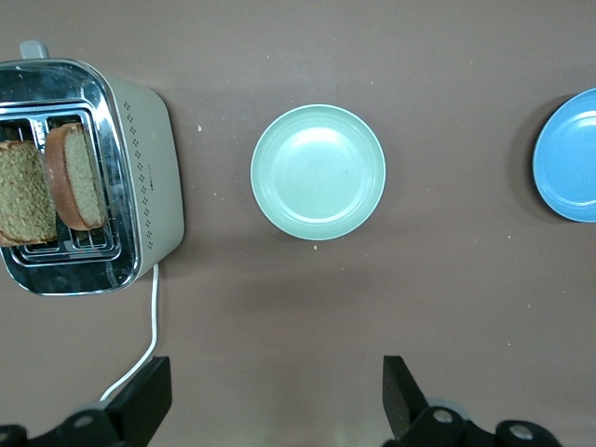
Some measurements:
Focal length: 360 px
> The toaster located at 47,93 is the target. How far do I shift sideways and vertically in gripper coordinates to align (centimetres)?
Left: 24.1 centimetres, up: 17.7 centimetres
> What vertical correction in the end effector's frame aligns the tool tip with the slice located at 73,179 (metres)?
Up: 0.092 metres
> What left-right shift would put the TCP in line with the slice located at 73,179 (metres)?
Left: 0.204 metres
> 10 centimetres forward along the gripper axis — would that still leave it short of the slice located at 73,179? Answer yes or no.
Yes
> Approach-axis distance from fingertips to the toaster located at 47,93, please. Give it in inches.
8.0 inches
